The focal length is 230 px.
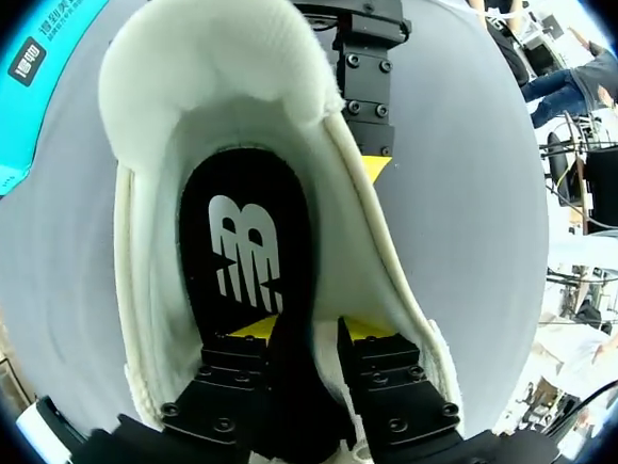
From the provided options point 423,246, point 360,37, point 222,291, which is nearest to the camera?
point 360,37

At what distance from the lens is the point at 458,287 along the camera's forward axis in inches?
6.09

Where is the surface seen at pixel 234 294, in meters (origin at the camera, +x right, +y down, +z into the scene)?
(-0.034, 0.029, 0.098)

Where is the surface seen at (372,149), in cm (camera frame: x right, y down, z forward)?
(2.4, -3.2, 8.0)

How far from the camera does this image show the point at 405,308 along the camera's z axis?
0.262ft

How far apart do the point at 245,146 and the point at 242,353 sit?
82mm

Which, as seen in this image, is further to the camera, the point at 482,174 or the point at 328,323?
the point at 482,174

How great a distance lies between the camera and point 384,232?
0.236 feet

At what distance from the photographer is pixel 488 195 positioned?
16.0 centimetres

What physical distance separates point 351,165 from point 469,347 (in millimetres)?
223

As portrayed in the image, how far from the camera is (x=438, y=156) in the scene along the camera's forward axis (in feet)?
0.490

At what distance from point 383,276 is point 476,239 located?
143 mm

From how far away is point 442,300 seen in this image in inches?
5.99

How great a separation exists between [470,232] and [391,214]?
8.4 centimetres

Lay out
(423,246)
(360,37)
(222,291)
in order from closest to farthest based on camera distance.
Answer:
(360,37) < (222,291) < (423,246)

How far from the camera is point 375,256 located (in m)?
0.077

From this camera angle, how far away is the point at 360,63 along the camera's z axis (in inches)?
2.74

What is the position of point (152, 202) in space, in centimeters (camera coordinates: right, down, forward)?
(-6.9, -1.3, 8.2)

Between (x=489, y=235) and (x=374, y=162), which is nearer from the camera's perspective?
(x=374, y=162)

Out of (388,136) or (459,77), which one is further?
(459,77)

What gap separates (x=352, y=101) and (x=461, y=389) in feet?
0.971

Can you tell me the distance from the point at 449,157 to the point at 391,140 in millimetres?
111

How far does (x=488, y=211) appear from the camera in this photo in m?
0.160
